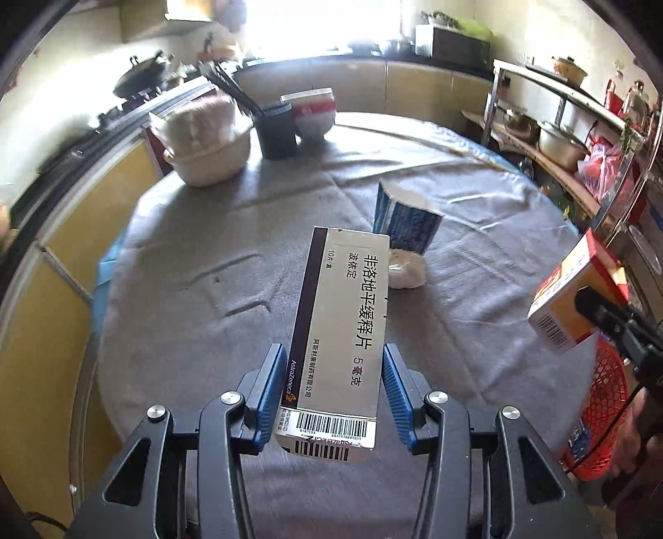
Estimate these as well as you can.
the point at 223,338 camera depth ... 0.235 metres
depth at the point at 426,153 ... 0.451 metres
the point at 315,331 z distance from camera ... 0.118 metres
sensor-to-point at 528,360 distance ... 0.198 metres
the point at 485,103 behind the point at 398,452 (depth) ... 0.929 metres
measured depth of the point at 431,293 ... 0.255 metres
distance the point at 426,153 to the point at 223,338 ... 0.496 metres
